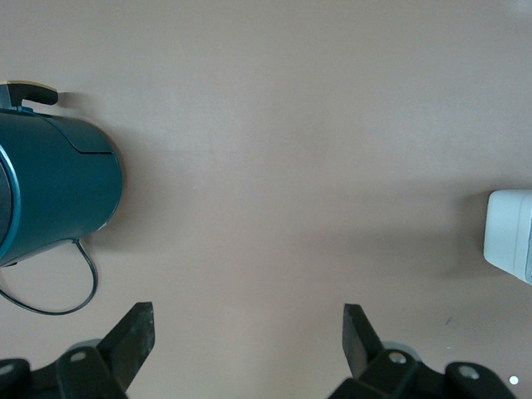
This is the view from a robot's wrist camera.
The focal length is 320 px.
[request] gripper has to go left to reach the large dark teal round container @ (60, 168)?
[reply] Yes
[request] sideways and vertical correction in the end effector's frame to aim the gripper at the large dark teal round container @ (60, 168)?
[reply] Left 28.7 centimeters, up 8.6 centimeters
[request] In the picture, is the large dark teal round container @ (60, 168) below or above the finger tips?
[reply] Above
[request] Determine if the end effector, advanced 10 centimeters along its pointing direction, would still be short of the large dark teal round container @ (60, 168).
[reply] Yes
